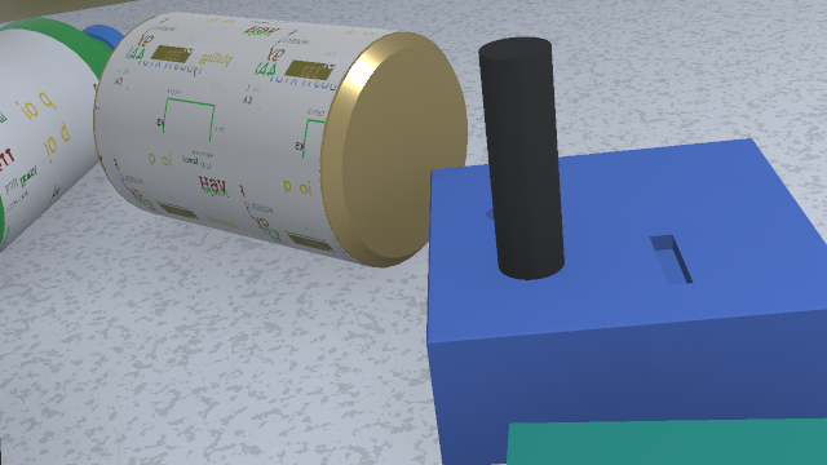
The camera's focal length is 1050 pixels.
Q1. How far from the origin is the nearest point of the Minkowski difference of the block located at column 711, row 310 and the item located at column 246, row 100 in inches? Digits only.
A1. 0.4

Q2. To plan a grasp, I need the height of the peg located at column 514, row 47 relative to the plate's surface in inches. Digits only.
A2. 2.2

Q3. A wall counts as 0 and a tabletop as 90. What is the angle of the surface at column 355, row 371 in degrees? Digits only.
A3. 90

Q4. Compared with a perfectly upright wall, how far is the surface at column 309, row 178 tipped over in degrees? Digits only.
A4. 8

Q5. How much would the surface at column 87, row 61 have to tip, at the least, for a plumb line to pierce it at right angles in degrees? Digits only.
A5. 57

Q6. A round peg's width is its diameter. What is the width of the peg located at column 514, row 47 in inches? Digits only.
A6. 0.6

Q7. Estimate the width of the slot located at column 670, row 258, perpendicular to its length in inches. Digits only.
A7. 0.2

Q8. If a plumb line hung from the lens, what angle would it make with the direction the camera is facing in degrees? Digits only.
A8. 63

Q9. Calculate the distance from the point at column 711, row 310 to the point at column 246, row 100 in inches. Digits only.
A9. 6.1

